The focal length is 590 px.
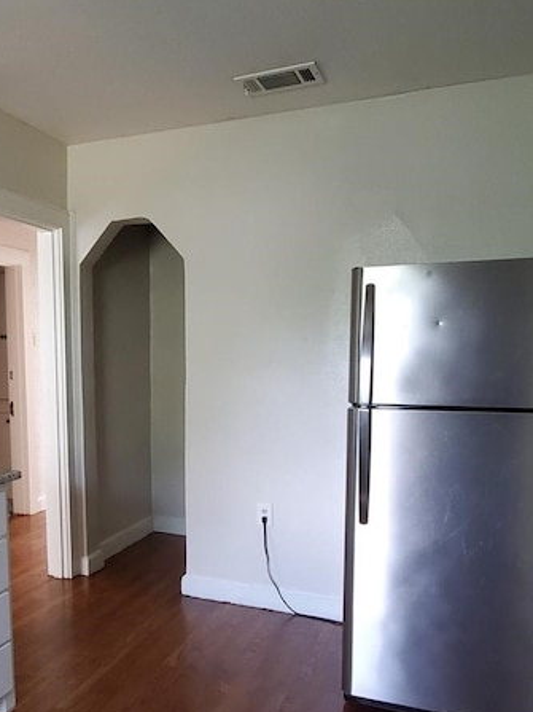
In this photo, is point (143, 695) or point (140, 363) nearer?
point (143, 695)

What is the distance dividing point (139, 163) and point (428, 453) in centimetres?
217

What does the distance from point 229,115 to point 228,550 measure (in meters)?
2.19

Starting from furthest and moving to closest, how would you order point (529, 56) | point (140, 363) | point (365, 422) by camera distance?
point (140, 363), point (529, 56), point (365, 422)

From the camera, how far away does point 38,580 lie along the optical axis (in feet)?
10.5

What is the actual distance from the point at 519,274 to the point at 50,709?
2.22 metres

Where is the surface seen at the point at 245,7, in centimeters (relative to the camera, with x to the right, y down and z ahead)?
(-8, -113, 207)

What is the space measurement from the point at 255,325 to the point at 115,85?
1235mm

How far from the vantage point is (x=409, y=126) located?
2811mm

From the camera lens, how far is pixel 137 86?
2.62 metres

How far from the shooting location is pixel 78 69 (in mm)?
2435

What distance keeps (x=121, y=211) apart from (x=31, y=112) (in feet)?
2.08

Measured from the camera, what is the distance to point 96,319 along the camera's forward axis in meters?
3.60

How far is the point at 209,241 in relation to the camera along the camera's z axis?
10.1 ft

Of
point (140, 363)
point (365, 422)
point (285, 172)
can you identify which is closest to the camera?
point (365, 422)

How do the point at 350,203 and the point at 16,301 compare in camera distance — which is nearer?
the point at 350,203

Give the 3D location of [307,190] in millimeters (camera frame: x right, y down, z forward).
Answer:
(176, -767, 2933)

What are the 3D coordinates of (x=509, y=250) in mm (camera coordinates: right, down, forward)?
(1015, -426, 2692)

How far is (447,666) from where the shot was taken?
198 cm

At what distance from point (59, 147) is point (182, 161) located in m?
0.71

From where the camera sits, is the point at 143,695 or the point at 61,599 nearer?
the point at 143,695

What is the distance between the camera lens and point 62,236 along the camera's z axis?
322 cm

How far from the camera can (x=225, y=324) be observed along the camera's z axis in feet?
10.0
